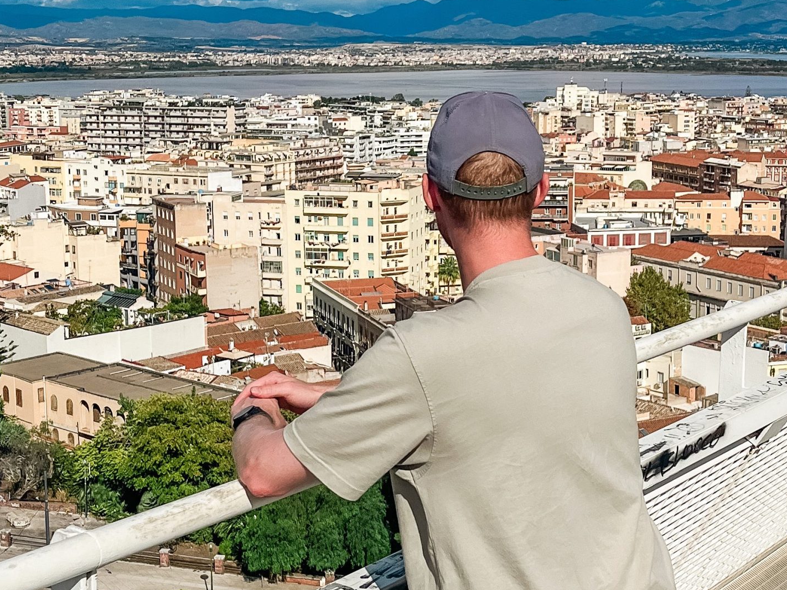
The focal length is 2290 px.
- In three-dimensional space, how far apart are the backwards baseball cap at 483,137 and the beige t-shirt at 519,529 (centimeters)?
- About 59 cm
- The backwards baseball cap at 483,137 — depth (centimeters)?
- About 342 cm
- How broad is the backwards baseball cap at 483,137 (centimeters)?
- About 17 cm
